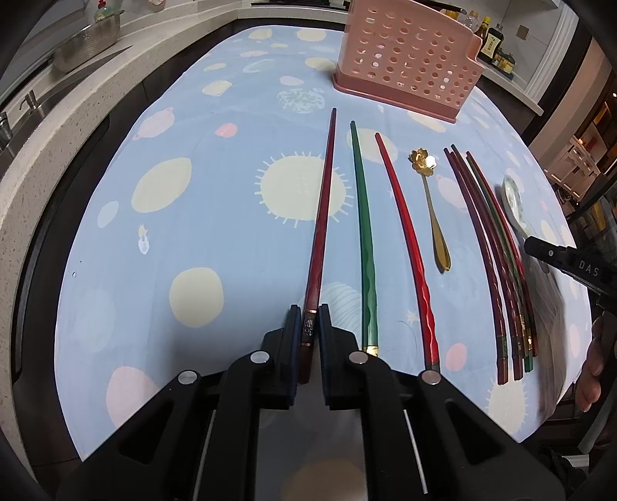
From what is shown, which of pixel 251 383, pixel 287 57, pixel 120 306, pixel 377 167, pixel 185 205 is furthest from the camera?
pixel 287 57

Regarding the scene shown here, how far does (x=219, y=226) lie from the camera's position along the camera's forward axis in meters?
0.14

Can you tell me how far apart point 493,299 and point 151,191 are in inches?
10.95

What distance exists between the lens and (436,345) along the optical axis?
0.12m

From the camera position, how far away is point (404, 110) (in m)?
0.24

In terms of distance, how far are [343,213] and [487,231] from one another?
0.468 ft

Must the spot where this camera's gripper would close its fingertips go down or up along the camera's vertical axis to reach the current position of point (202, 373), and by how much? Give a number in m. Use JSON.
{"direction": "down", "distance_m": 0.030}

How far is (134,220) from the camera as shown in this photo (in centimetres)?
13.4

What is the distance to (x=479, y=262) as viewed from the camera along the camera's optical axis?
15.8cm

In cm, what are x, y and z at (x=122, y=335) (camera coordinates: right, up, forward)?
(-11.2, -5.1, 10.2)

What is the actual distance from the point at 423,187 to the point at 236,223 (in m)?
0.15

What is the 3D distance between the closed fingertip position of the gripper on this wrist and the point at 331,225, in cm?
5.7

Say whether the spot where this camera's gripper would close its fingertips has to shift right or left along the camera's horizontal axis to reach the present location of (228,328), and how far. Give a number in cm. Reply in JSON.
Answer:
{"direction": "left", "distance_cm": 4.2}

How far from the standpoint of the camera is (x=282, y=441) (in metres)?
0.09

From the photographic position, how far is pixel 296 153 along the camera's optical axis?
0.584ft

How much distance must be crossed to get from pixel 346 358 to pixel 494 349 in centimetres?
14.2

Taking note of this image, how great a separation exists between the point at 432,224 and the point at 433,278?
0.05 metres

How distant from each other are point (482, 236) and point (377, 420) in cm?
19.0

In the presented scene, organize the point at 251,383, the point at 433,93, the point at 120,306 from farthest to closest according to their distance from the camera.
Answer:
1. the point at 433,93
2. the point at 120,306
3. the point at 251,383

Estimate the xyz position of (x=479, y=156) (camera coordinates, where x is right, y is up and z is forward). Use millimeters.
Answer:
(223, 123, 232)

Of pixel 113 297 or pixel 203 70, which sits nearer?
pixel 113 297

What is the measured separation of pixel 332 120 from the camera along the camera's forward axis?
0.20 meters

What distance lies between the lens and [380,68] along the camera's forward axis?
208 millimetres

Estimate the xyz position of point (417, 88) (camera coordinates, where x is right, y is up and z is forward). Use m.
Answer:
(0.136, 0.203, 0.222)

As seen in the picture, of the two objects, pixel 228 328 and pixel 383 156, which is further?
pixel 383 156

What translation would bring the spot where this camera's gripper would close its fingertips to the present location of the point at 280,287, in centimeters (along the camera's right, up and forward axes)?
(-1.6, 1.4, 0.0)

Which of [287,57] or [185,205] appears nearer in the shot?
[185,205]
